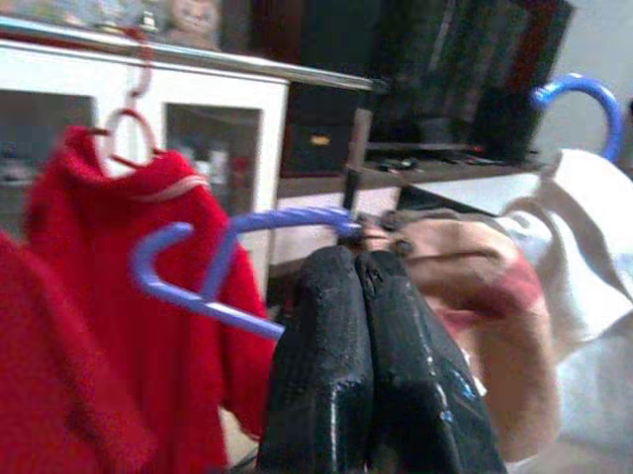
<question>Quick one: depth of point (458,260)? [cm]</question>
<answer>15.1 cm</answer>
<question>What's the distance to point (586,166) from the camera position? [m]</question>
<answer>0.192 m</answer>
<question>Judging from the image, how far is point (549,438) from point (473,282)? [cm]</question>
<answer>6.8 cm</answer>
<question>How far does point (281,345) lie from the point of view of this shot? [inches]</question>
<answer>2.7 in</answer>
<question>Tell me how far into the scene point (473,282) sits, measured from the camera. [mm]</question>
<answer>148 mm</answer>
